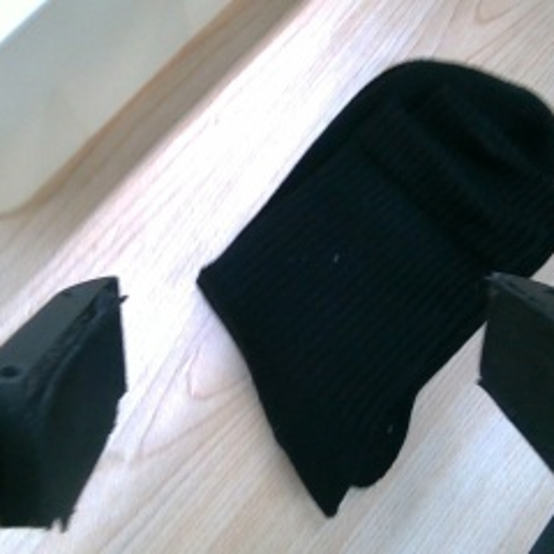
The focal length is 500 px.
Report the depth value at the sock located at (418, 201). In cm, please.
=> Roughly 18.7 centimeters.
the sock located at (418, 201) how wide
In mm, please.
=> Just about 87 millimeters.
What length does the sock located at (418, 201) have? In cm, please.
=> 15.3 centimeters or so.
